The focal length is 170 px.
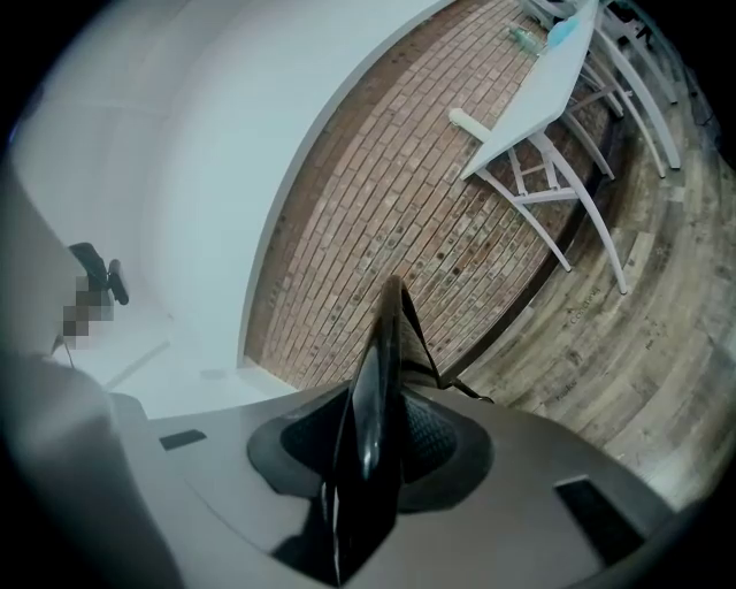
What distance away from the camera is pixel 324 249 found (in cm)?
85.5

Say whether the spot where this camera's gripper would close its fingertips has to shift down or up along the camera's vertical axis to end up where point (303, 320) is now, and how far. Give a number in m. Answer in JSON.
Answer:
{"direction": "down", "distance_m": 0.086}

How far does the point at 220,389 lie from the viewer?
983 mm

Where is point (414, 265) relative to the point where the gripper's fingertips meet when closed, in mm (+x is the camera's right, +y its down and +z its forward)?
(217, -213, 710)

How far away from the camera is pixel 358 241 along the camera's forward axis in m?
0.82

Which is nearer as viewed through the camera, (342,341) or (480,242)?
(480,242)

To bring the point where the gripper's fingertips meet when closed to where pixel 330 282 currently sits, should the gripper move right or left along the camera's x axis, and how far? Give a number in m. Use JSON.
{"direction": "left", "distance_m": 0.212}

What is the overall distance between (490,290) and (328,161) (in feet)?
3.40

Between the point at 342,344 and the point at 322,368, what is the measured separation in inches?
11.47

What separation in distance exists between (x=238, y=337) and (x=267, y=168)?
1042 mm

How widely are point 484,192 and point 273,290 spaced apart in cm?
126.2

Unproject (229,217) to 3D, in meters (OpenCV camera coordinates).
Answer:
(-0.746, -0.423, 0.715)

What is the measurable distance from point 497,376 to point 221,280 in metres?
1.64

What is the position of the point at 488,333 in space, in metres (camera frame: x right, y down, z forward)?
(0.666, 0.198, 0.871)

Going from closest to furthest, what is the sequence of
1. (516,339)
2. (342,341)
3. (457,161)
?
(457,161) → (516,339) → (342,341)

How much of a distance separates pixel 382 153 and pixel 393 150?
5.4 centimetres

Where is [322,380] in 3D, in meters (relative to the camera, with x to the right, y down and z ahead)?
(-0.366, 0.617, 1.210)

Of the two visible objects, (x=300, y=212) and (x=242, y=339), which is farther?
(x=242, y=339)

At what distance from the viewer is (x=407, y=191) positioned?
0.70 meters

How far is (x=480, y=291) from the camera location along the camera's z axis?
81.0cm

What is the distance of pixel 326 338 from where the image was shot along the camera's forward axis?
105.8cm

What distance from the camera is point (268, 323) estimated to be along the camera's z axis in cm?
109.8

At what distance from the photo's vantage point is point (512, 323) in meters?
0.82

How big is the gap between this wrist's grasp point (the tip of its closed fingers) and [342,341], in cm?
97.7

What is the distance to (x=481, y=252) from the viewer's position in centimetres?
74.2

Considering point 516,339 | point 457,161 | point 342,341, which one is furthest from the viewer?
point 342,341

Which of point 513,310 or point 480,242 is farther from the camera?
point 513,310
